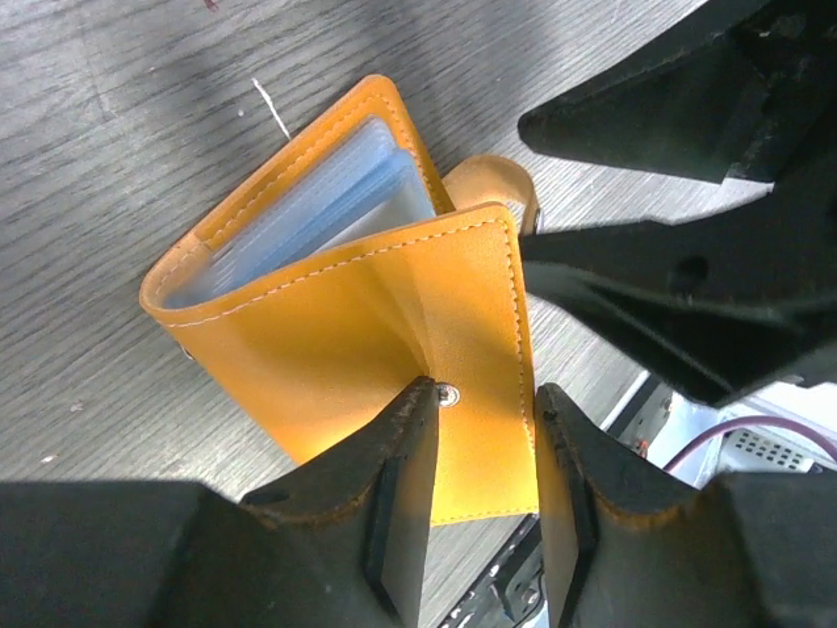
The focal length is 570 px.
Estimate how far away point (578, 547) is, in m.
0.065
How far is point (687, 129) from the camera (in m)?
0.153
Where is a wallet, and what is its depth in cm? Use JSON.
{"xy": [338, 289], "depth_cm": 12.1}
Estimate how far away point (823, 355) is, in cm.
9.5
